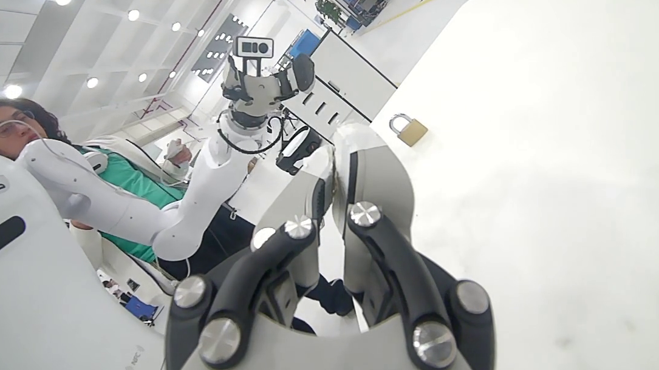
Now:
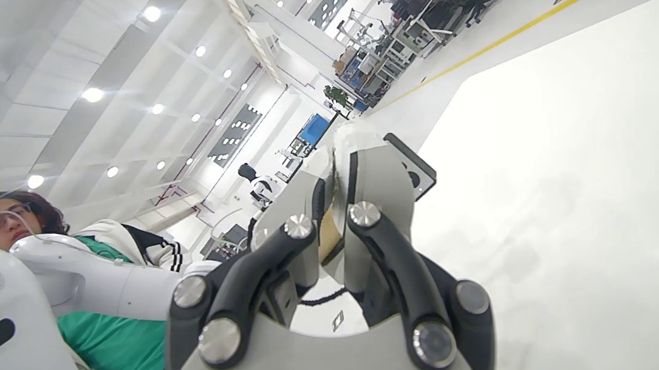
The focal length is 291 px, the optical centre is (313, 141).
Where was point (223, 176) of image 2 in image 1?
[208, 91]
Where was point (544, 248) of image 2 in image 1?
[512, 165]
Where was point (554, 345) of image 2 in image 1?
[507, 243]
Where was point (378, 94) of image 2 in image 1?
[374, 11]
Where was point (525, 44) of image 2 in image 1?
out of view
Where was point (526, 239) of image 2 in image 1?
[498, 157]
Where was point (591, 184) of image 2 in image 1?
[567, 111]
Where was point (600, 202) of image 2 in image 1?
[571, 128]
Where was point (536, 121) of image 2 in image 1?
[529, 48]
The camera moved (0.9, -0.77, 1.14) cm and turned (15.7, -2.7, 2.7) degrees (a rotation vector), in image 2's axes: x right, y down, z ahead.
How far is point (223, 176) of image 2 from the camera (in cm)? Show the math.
Match in image 1: (208, 91)
Lens distortion: small
Corrected for the turn = (208, 91) rotated by (-15.7, 2.7, -2.7) degrees = (224, 176)
Parallax in x = 224 − 223 = 1 px, too small to triangulate
Estimated depth ≈ 670.7 cm
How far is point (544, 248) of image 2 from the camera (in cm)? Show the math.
Match in image 1: (512, 165)
Lens distortion: too large to triangulate
Estimated depth ≈ 26.8 cm
